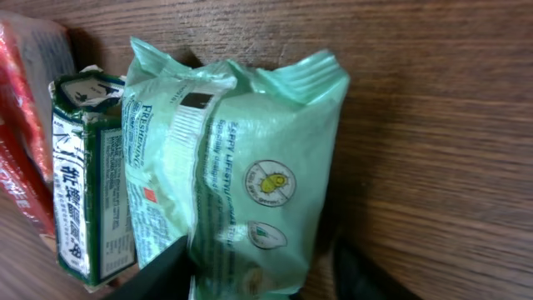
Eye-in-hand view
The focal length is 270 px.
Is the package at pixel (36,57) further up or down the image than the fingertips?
up
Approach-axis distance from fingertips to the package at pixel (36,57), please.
roughly 4.7cm
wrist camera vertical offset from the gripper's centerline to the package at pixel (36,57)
up by 5.9cm
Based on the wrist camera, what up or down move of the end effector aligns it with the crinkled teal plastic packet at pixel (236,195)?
up by 2.9cm
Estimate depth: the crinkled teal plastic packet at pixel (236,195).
roughly 7.4cm
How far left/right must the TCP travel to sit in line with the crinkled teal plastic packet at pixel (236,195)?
left by 0.7cm
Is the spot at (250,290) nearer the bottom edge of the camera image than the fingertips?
yes
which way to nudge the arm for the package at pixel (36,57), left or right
left
